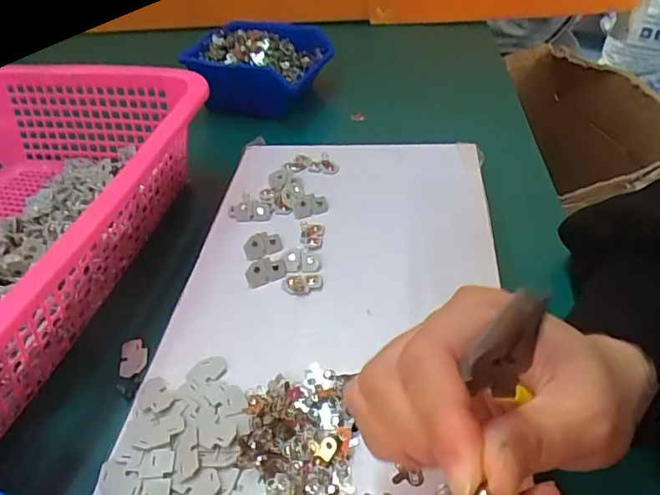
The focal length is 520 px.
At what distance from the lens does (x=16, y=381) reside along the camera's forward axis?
0.284 meters

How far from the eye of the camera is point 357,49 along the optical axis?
0.722 metres

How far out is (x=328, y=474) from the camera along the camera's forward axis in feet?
0.806

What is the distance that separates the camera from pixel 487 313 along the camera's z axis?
0.182m

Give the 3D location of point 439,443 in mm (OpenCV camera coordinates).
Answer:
(32, 57, 150)

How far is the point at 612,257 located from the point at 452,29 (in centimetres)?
54.6

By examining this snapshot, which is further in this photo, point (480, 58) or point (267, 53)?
point (480, 58)

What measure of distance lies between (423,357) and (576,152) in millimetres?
985

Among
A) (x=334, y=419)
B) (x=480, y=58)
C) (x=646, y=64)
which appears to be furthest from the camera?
(x=646, y=64)

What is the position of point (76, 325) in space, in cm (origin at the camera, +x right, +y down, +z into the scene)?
(-16.2, 5.0, 33.2)

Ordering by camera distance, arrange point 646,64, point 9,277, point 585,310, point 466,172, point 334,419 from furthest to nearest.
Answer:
1. point 646,64
2. point 466,172
3. point 9,277
4. point 585,310
5. point 334,419

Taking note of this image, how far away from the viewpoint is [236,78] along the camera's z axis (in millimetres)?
529

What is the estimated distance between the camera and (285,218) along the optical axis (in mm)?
395

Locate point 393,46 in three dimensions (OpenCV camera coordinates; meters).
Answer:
(0.089, -0.285, 0.733)

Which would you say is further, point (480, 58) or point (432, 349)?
point (480, 58)

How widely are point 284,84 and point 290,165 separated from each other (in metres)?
0.124

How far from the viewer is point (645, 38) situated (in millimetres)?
1978

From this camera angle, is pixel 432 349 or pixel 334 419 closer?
pixel 432 349

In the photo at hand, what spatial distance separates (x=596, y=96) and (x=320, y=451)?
0.942 metres

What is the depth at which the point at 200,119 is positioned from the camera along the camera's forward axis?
601mm

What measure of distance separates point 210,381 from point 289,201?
0.530 ft

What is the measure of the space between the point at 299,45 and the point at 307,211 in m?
0.260

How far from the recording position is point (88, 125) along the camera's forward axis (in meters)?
0.482
